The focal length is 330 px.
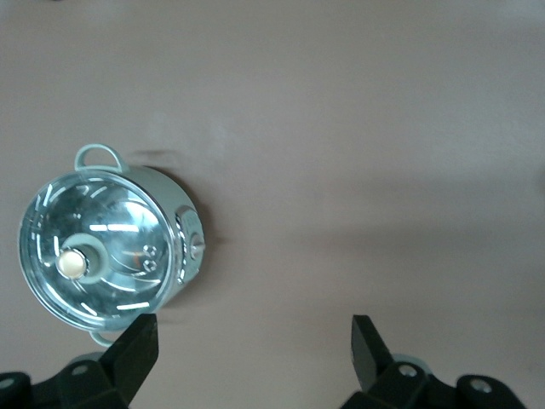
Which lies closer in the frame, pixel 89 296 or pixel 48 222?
pixel 48 222

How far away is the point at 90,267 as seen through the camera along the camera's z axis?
0.43m

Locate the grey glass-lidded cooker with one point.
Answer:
[106,247]

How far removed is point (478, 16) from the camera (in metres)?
0.52

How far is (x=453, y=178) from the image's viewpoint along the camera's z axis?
549 mm

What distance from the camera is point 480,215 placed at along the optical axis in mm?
552

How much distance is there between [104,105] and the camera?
58.2cm

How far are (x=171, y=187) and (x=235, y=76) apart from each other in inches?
8.48

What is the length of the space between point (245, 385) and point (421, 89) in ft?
2.02

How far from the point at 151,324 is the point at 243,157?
17.68 inches

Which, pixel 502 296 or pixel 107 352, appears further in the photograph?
pixel 502 296

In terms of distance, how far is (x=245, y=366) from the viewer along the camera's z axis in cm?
62.2

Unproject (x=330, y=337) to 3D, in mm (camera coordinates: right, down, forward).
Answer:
(101, 237, 600)

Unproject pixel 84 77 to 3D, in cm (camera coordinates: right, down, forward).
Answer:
(-33.7, -23.0, 57.9)

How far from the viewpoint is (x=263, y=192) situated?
57.7 cm

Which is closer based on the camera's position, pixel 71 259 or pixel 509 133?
pixel 71 259

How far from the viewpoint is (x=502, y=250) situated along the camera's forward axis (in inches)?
21.91

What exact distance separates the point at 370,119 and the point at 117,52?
450mm
